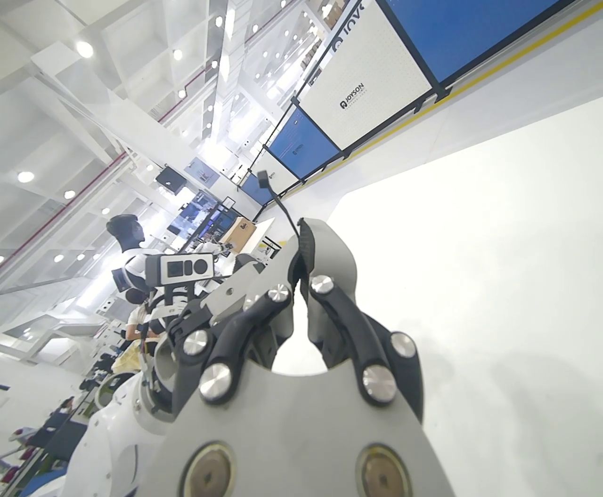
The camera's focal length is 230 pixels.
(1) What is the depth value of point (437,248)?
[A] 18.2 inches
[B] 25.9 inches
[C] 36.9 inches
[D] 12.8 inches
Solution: D
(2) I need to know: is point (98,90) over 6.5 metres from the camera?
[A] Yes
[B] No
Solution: B
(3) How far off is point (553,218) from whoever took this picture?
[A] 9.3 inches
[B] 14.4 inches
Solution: A
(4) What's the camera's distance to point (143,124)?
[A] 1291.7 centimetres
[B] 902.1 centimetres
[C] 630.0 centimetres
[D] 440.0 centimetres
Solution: D
